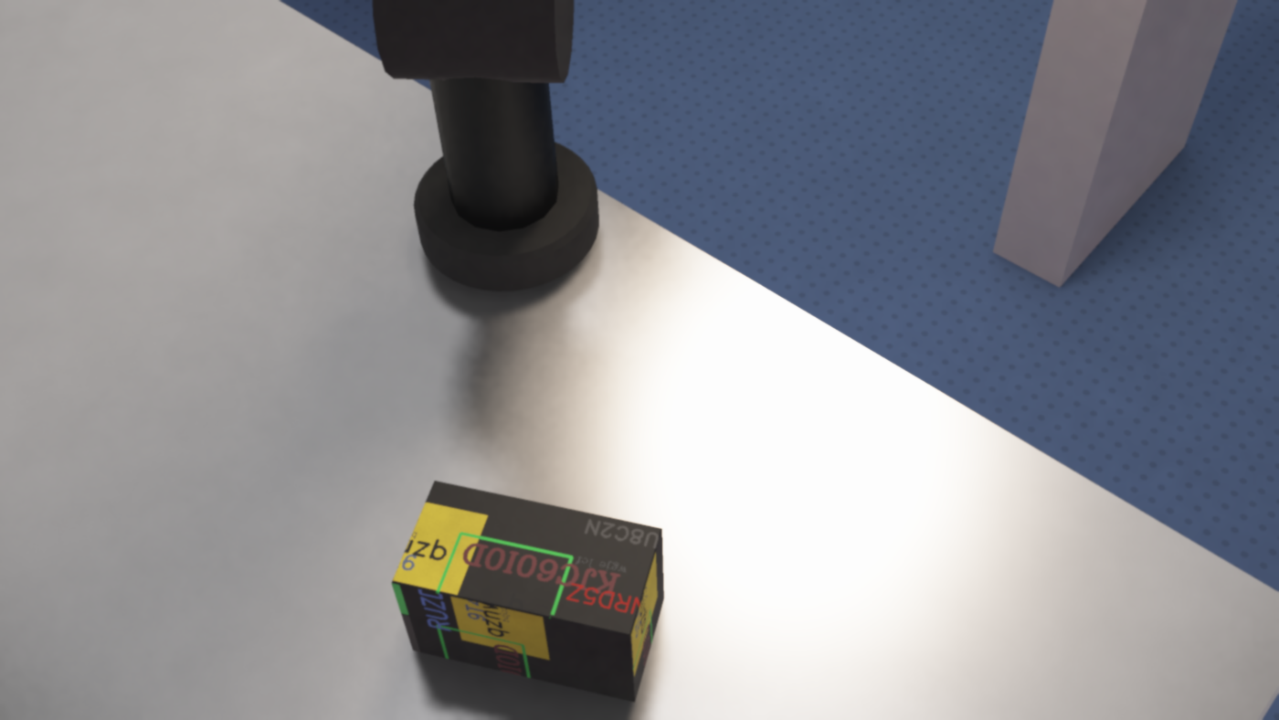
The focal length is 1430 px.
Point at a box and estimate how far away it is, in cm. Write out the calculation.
Pixel: (532, 589)
Edge pixels: (402, 558), (658, 617)
Span in the image = √((658 − 402)² + (617 − 558)²) = 263 px
Actual span ≈ 14.2 cm
Depth = focal length × actual span ÷ span in the image = 1430 × 14.2 ÷ 263 = 77.2 cm
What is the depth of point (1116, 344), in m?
2.11
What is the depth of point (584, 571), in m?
0.75
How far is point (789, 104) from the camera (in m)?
2.46
